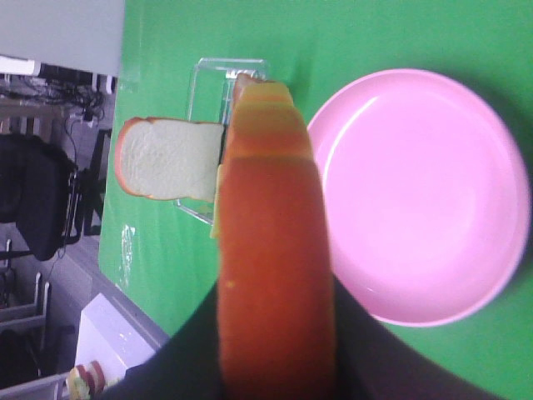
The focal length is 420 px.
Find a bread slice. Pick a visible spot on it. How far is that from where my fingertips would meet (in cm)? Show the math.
Where the fingertips would meet: at (267, 293), depth ≈ 12.0 cm
Bread slice: at (165, 157), depth ≈ 49.9 cm
Ahead = object depth - fingertip depth = 49.9 - 12.0 = 37.9 cm
Right of the fingertips ≈ -12.2 cm
Down from the fingertips ≈ -6.4 cm
Distance = √(ahead² + right² + down²) = √(37.9² + (-12.2)² + (-6.4)²) = 40.3 cm
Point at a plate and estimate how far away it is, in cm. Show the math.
Pixel: (426, 187)
Edges: (403, 69), (447, 322)
Span in the image = √((447 - 403)² + (322 - 69)²) = 257 px
Physical span ≈ 20.2 cm
Depth = focal length · physical span / span in the image = 420 · 20.2 / 257 = 33.0 cm
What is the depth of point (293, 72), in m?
0.47
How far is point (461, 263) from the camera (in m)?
0.32
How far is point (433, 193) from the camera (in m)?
0.33
